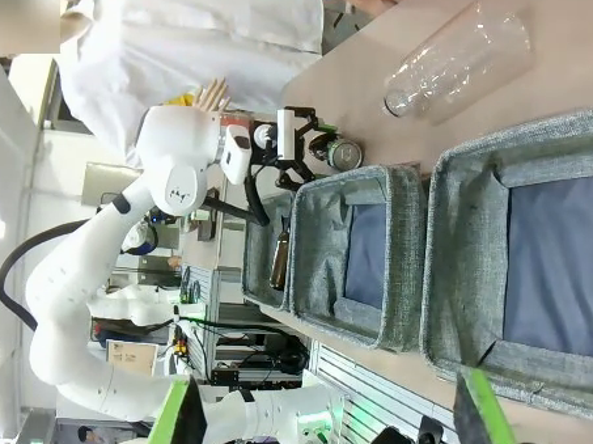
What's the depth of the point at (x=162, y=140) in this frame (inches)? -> Depth: 28.4 in.
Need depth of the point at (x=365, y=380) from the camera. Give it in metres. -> Estimated at 0.948 m.
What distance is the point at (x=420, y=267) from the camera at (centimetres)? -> I'd say 53.1 cm.
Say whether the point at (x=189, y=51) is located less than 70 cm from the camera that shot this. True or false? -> False.
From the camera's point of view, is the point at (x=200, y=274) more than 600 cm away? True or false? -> False.
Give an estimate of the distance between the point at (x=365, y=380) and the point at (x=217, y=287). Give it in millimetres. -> Straight line: 1597 mm.
